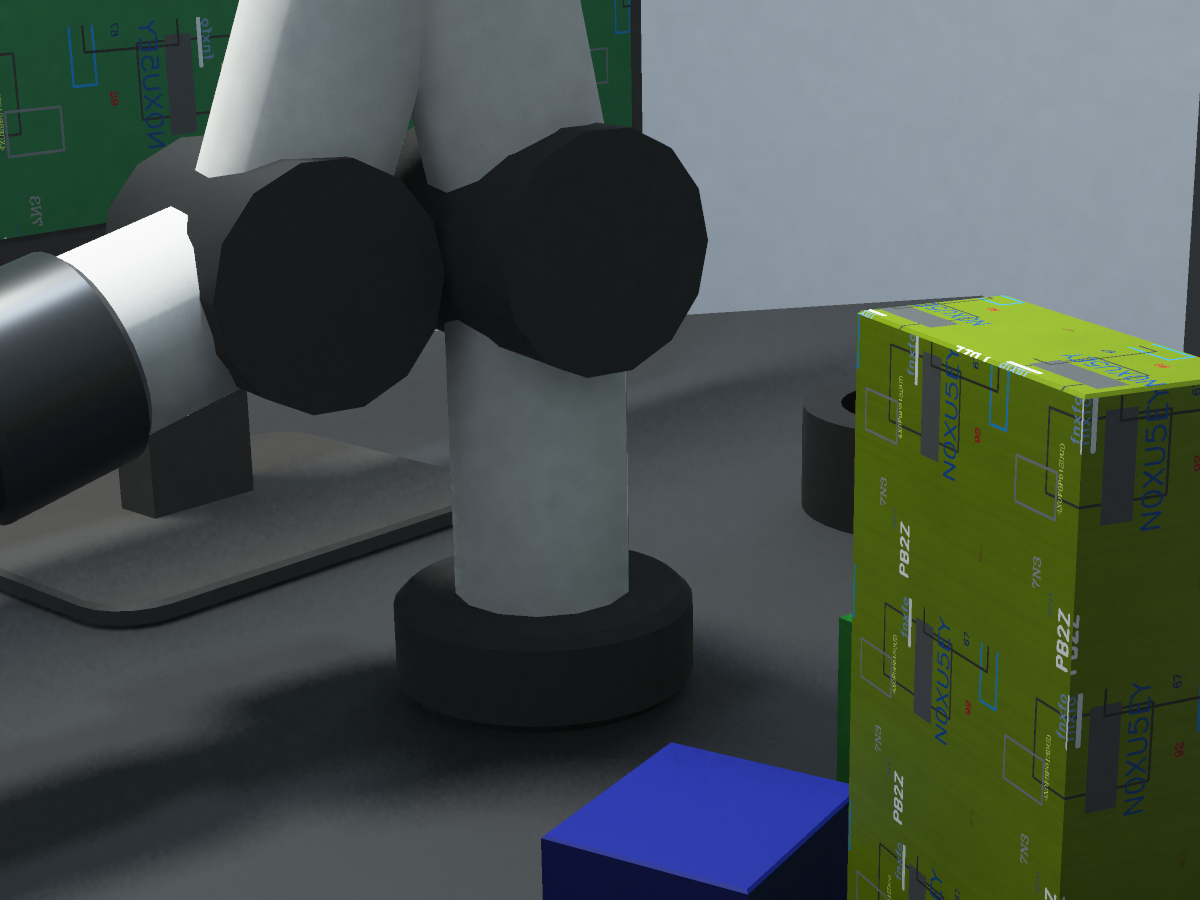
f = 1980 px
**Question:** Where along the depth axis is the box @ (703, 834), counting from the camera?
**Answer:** Around 521 millimetres

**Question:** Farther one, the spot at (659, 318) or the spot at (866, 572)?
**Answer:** The spot at (659, 318)

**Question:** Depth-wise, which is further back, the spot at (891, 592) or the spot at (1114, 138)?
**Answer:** The spot at (1114, 138)

